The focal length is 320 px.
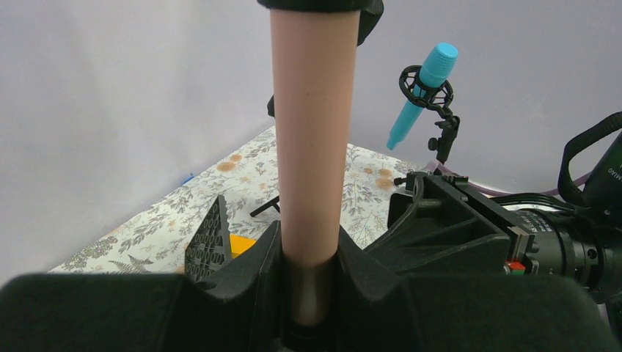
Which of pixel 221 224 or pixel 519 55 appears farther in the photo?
pixel 519 55

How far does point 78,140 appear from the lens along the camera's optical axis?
1.512 ft

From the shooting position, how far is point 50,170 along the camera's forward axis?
1.456 ft

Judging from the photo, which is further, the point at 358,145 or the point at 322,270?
the point at 358,145

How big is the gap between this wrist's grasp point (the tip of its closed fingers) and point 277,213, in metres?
0.46

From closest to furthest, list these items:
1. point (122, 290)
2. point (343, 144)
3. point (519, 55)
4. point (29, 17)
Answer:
point (122, 290) → point (343, 144) → point (29, 17) → point (519, 55)

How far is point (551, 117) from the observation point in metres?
0.63

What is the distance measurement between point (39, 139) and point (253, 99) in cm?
45.2

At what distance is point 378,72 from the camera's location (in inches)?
29.64

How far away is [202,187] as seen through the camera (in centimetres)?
65.9

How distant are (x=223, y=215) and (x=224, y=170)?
0.29 meters

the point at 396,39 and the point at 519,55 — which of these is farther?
the point at 396,39

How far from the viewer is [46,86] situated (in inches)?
15.99

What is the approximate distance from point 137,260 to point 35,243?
13.8 centimetres

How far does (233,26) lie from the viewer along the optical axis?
0.65m

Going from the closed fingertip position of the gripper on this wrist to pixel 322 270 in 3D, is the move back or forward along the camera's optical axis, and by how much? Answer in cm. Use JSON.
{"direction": "back", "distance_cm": 4.8}

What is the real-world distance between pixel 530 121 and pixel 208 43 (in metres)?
0.67

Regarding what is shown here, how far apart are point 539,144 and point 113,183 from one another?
836 mm

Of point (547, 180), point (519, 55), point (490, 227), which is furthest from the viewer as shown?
point (547, 180)

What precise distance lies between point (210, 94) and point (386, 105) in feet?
1.37

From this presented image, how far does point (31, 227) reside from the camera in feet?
1.47

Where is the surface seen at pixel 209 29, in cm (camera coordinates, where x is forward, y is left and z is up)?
(59.7, 19.7, 28.5)

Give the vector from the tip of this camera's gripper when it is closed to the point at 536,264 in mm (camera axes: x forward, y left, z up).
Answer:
(17, -121, -26)

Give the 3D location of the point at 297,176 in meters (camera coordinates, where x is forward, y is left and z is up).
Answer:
(0.083, 0.004, 0.001)

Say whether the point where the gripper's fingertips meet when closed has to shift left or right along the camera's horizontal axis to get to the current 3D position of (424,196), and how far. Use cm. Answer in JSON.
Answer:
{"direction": "right", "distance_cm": 8.3}

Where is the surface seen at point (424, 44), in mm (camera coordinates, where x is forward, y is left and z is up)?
(672, -240, 290)

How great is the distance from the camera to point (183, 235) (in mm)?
548
